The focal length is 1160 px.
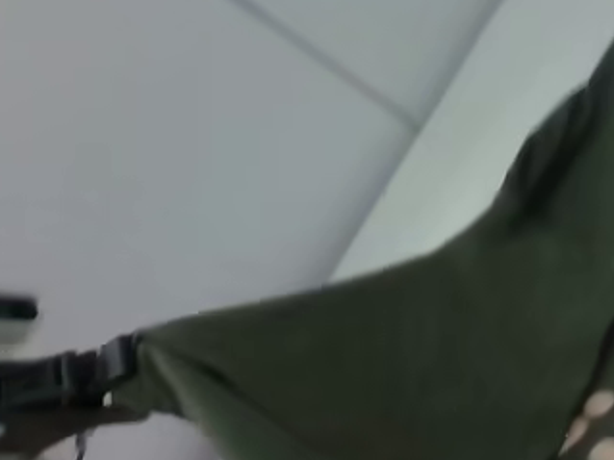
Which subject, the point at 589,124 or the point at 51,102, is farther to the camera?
the point at 51,102

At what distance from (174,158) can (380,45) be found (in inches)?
7.91

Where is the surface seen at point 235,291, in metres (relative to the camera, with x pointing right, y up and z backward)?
(-0.058, -0.050, -0.962)

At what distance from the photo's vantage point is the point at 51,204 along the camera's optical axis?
3.020 feet

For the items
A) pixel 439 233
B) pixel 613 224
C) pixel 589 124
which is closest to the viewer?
pixel 613 224

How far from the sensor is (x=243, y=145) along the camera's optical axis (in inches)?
37.72

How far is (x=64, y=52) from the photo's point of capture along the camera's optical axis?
91.7cm

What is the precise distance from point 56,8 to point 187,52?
0.353 feet

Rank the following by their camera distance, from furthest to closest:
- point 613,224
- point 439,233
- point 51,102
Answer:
point 51,102, point 439,233, point 613,224

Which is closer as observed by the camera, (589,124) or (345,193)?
(589,124)

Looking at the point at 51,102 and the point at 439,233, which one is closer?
the point at 439,233

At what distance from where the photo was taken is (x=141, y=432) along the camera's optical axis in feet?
3.13

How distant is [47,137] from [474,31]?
374 millimetres

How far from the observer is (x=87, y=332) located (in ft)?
3.06

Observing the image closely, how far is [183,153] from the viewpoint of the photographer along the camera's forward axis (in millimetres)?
945

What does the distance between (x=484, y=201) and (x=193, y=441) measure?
0.34 meters

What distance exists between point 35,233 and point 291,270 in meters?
0.21

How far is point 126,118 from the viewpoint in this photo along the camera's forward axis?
0.93 meters

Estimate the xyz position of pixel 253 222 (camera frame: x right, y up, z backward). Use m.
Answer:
(-0.044, 0.006, -0.963)

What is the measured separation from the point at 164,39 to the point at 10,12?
0.12 m

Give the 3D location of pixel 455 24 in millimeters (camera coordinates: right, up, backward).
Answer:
(128, 179, -1000)

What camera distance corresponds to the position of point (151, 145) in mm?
938

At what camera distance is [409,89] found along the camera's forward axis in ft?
3.26
